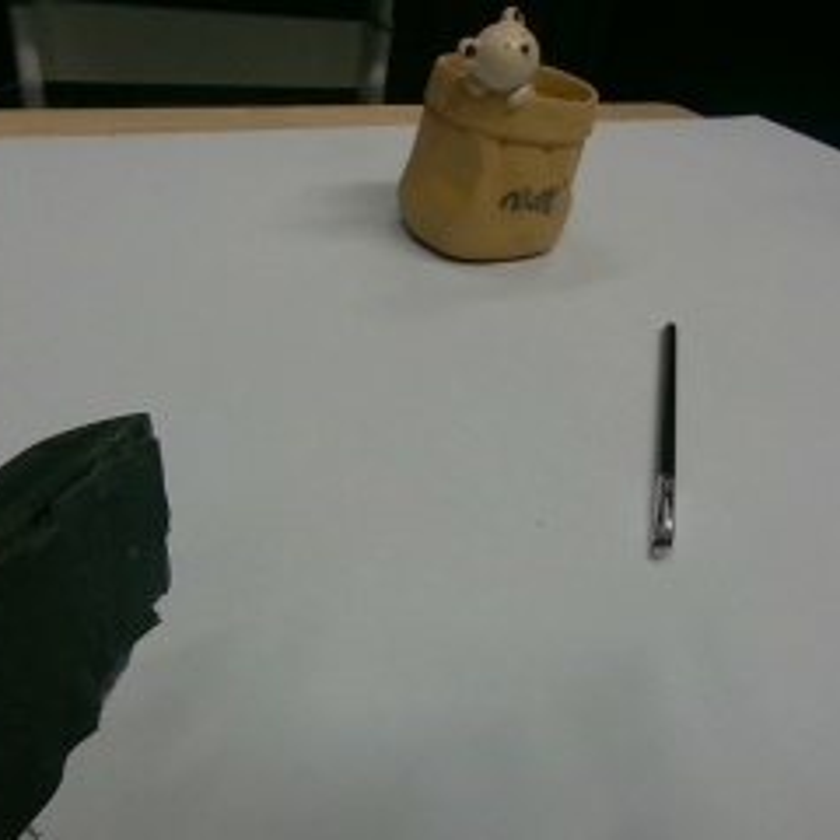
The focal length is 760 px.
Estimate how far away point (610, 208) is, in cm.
45.3
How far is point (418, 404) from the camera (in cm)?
26.3
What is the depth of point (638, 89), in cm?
160.7
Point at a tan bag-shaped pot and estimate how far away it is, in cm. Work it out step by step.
Position in the image: (495, 159)
Endpoints: (419, 141), (571, 180)
Apparent size = sqrt((571 - 419)^2 + (180 - 141)^2) = 157 px
Actual size: about 7.3 cm
Depth = focal length * actual size / apparent size = 760 * 7.3 / 157 = 35.3 cm
